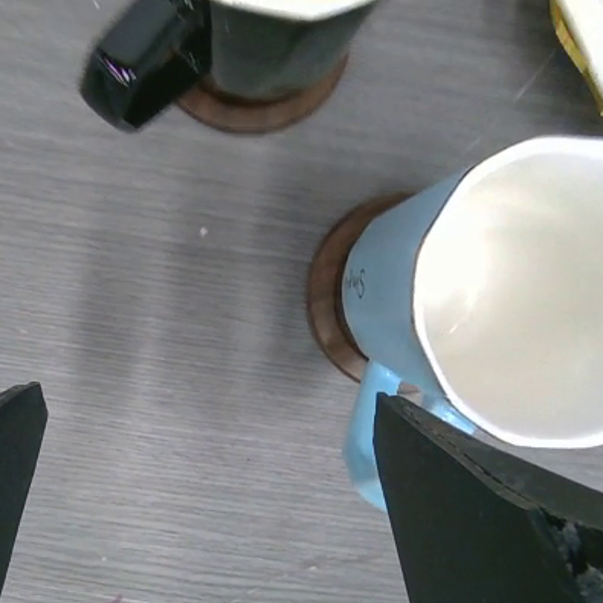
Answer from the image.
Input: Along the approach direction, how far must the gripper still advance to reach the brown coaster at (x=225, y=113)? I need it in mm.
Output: The brown coaster at (x=225, y=113) lies ahead of the gripper tips, along the gripper axis, by 154 millimetres.
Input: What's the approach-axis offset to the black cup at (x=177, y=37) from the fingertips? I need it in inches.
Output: The fingertips would come level with the black cup at (x=177, y=37) after a forward move of 3.3 inches.
